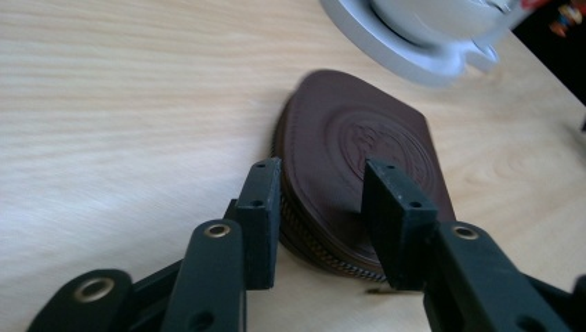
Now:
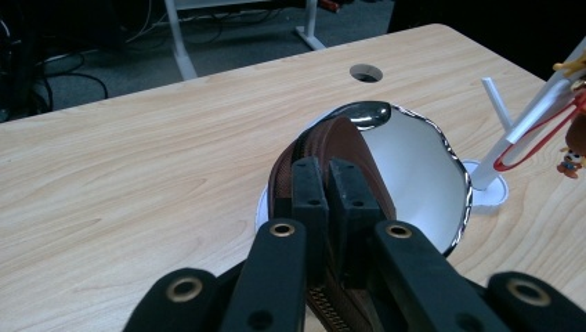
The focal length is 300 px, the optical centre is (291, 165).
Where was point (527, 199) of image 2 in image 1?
[502, 77]
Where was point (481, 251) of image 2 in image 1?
[477, 84]
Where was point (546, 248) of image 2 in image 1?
[513, 102]
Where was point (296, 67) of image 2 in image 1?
out of view
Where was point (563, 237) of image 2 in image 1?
[521, 102]
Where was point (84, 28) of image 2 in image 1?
out of view
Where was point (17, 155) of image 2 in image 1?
out of view
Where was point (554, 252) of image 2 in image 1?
[517, 106]
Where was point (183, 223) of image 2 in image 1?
out of view
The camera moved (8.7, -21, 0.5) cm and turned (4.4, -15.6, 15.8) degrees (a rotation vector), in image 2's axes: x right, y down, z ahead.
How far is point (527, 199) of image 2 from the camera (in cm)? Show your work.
Match in image 1: (502, 77)
Lens distortion: small
Without the rotation = (502, 77) rotated by (-4.4, 15.6, -15.8) degrees = (605, 3)
Disparity in y = 3 - 199 = -196 px
Pixels from centre = 3 - 165 = -162 px
Depth = (focal length * move down - pixels from centre * move ahead) / disparity = (300 * (-21) - (-162) * 0.5) / (-196) = (-6300 - (-81)) / (-196) = -6219 / (-196) = 31.7 cm
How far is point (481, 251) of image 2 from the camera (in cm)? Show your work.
Match in image 1: (477, 84)
Lens distortion: small
Without the rotation = (477, 84) rotated by (-4.4, 15.6, -15.8) degrees = (572, 23)
Disparity in y = 23 - 251 = -228 px
Pixels from centre = 23 - 165 = -142 px
Depth = (focal length * move down - pixels from centre * move ahead) / disparity = (300 * (-21) - (-142) * 0.5) / (-228) = (-6300 - (-71)) / (-228) = -6229 / (-228) = 27.3 cm
